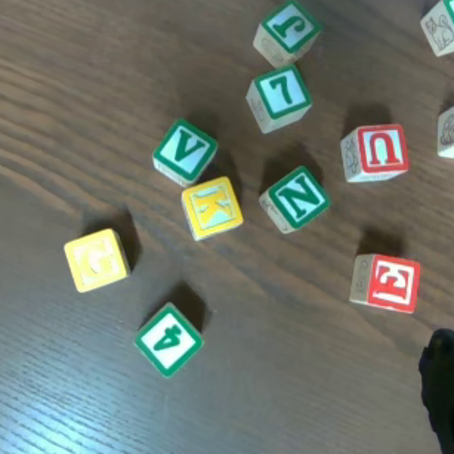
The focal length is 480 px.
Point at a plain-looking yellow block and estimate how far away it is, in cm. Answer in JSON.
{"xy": [92, 252], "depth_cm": 28.2}
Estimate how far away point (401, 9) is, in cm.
34.8
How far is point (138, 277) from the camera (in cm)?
30.9
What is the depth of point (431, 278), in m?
0.31
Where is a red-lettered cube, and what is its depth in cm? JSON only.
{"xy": [385, 283], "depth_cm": 28.3}
